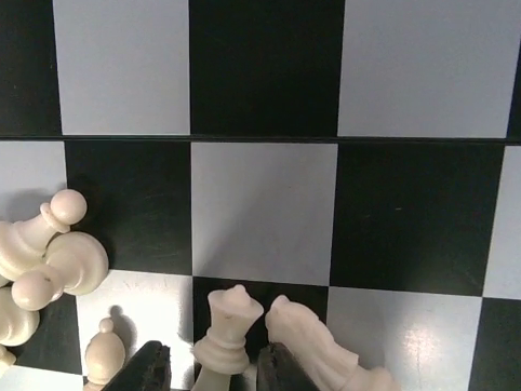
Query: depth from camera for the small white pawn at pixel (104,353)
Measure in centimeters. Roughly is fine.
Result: 10
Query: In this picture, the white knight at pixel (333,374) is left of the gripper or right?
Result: right
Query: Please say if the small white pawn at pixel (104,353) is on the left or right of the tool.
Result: left
